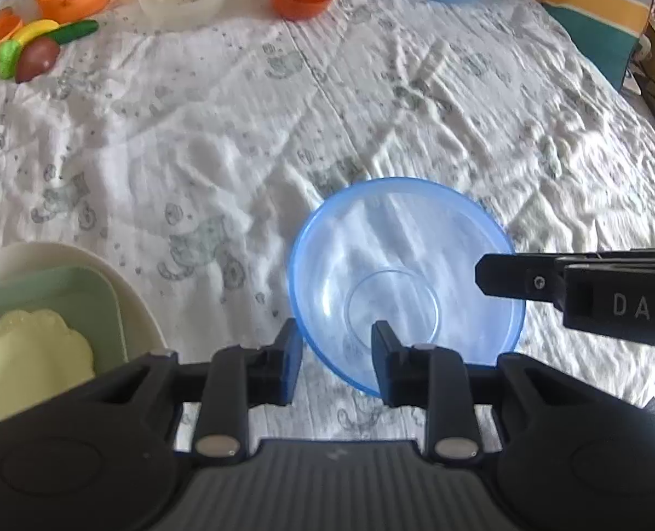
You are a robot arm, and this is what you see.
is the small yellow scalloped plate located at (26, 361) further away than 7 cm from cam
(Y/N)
Y
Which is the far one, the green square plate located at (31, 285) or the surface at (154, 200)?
the surface at (154, 200)
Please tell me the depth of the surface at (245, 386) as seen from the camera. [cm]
8.5 cm
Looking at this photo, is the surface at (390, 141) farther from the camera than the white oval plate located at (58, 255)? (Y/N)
Y
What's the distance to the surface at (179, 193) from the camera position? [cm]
24.3 cm
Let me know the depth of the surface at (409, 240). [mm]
193 mm
